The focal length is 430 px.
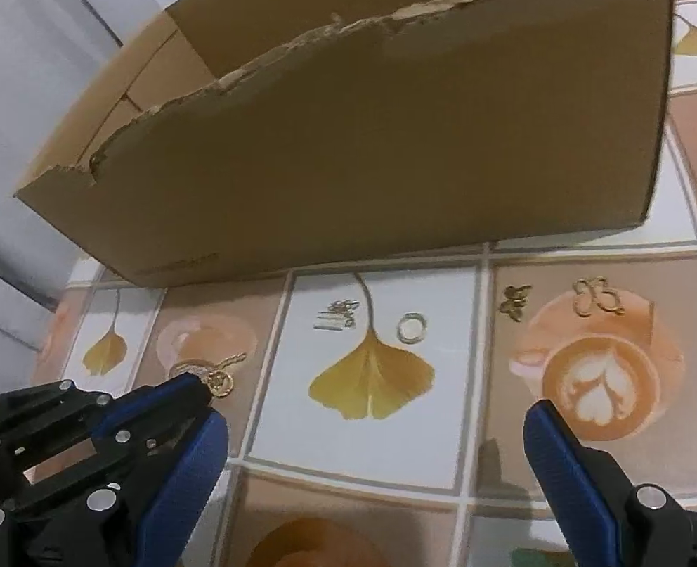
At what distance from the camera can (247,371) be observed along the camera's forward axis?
0.659 ft

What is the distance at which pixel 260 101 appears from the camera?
12.6cm

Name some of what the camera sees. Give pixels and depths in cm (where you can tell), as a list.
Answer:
- gold outline butterfly (596, 297): 14.7 cm
- gold ring (411, 327)
- chain (223, 378)
- small butterfly (516, 299): 16.2 cm
- silver clip (337, 316): 19.4 cm

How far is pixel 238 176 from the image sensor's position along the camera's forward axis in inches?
6.31

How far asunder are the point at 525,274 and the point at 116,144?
172mm

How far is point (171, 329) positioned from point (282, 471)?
119 mm

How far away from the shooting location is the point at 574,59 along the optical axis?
0.097 meters

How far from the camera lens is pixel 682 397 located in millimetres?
114

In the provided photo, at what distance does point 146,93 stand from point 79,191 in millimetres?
146

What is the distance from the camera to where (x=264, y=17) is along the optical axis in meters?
0.301

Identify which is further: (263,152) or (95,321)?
(95,321)

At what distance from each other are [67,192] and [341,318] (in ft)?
0.487

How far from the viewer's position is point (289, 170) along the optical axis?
15.5cm

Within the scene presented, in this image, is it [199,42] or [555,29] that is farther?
[199,42]

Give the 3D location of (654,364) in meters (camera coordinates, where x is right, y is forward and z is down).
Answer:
(0.109, 0.124, 0.028)

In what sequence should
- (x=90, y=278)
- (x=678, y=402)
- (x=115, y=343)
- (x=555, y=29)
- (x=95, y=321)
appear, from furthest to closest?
(x=90, y=278) > (x=95, y=321) > (x=115, y=343) > (x=678, y=402) > (x=555, y=29)

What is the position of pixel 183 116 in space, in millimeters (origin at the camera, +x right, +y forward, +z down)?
(-57, 133, -57)

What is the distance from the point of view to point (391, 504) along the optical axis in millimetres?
141
